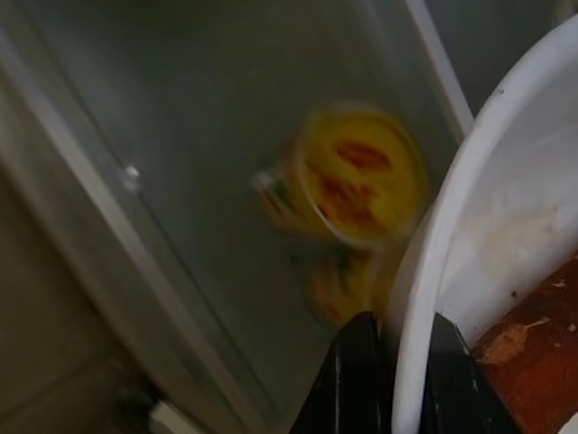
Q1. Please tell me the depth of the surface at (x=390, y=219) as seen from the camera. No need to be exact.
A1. Approximately 30 cm

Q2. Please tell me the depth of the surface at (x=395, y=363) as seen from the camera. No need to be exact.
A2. Approximately 8 cm

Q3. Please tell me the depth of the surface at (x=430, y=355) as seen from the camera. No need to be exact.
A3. Approximately 8 cm

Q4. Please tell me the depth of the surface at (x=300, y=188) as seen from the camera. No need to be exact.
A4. Approximately 31 cm

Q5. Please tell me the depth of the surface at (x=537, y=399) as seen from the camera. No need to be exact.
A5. Approximately 10 cm

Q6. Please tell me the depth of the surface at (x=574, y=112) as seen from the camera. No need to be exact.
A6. Approximately 12 cm

